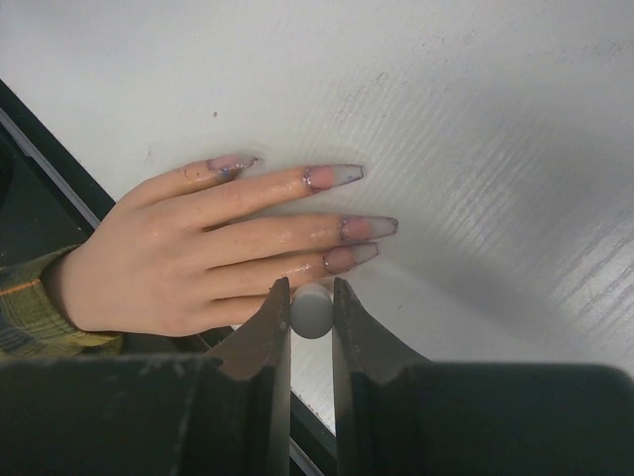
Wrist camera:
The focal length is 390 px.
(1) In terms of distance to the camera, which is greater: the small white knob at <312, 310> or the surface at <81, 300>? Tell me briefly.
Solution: The surface at <81, 300>, I'd say.
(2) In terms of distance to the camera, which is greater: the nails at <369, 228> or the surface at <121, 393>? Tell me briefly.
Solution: The nails at <369, 228>, I'd say.
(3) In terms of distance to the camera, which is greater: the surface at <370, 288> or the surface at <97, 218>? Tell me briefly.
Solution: The surface at <97, 218>, I'd say.
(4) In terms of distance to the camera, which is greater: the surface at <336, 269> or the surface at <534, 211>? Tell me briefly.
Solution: The surface at <336, 269>, I'd say.
